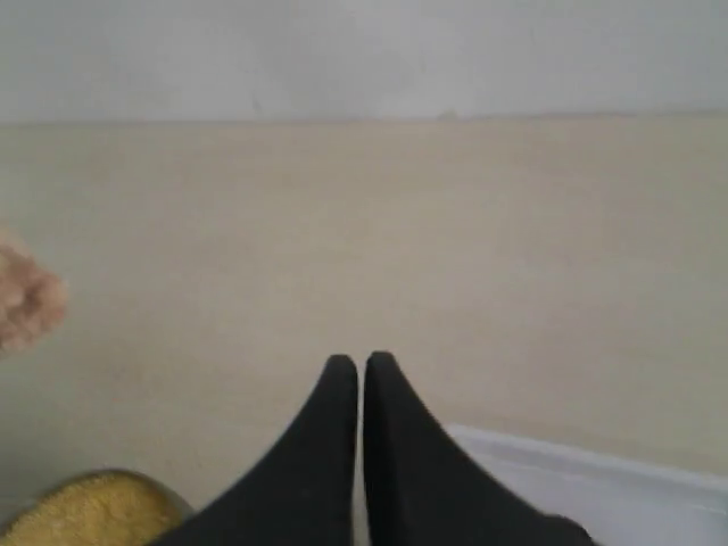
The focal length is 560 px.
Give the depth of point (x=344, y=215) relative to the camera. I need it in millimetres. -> It's about 524 millimetres away.
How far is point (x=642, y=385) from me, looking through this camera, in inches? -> 13.8 inches or so.
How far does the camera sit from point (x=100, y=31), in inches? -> The camera is 22.6 inches from point (x=100, y=31).
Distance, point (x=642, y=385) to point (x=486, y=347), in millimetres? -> Estimated: 98 millimetres.
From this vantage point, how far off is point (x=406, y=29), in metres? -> Roughly 0.479 metres from the viewpoint.
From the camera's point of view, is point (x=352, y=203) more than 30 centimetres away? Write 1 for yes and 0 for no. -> 1
